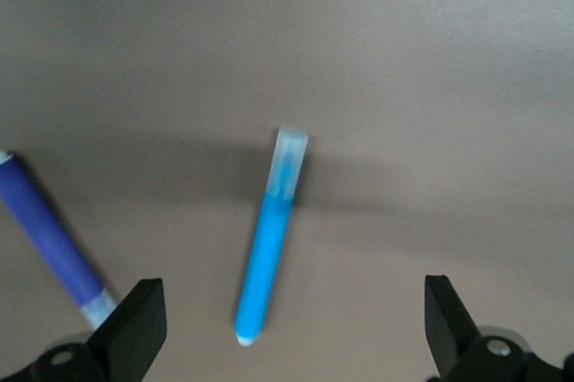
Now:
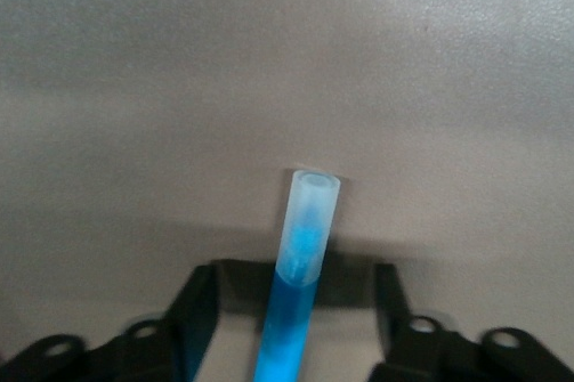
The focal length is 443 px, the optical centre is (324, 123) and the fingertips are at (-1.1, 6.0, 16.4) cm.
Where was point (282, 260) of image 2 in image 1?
[270, 185]
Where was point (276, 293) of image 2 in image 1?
[266, 204]
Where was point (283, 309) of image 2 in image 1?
[270, 213]
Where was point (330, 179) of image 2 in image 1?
[302, 135]
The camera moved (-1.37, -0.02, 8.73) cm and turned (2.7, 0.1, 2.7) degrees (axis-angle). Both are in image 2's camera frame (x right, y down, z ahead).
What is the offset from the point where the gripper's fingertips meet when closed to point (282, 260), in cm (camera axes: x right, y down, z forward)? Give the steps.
Match in image 1: (270, 185)
Lens distortion: small
Without the rotation = (270, 185) rotated by (-2.7, -0.1, -2.7) degrees = (272, 209)
Shift in y = 209 - 260 = -51 px
Pixels from centre = 209 - 123 = 86 px
Depth = (focal length * move down - pixels from centre * move ahead) / shift = (443 * (-0.02) - 86 * 8.73) / (-51) = (-8.86 - 750.78) / (-51) = -759.64 / (-51) = 14.9 cm
Right of the camera = (x - centre x) * depth / focal length = (282 - 324) * 14.9 / 443 = -1.4 cm
Down from the camera = (y - centre y) * depth / focal length = (260 - 123) * 14.9 / 443 = 4.6 cm
Offset = (right, down, depth) - fingertips = (-1.4, 4.6, 14.9) - (-1.1, 6.0, 16.4) = (-0.3, -1.4, -1.5) cm
Between the fingers? maybe
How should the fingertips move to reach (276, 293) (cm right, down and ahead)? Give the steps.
Match in image 1: (266, 204)
Lens distortion: small
Without the rotation = (266, 204) rotated by (-2.7, -0.1, -2.7) degrees = (269, 228)
Shift in y = 228 - 293 = -65 px
Pixels from centre = 228 - 123 = 105 px
Depth = (focal length * move down - pixels from centre * move ahead) / shift = (443 * (-0.02) - 105 * 8.73) / (-65) = (-8.86 - 916.65) / (-65) = -925.51 / (-65) = 14.2 cm
Right of the camera = (x - centre x) * depth / focal length = (276 - 324) * 14.2 / 443 = -1.5 cm
Down from the camera = (y - centre y) * depth / focal length = (293 - 123) * 14.2 / 443 = 5.4 cm
Offset = (right, down, depth) - fingertips = (-1.5, 5.4, 14.2) - (-1.1, 6.0, 16.4) = (-0.4, -0.6, -2.2) cm
Between the fingers? yes
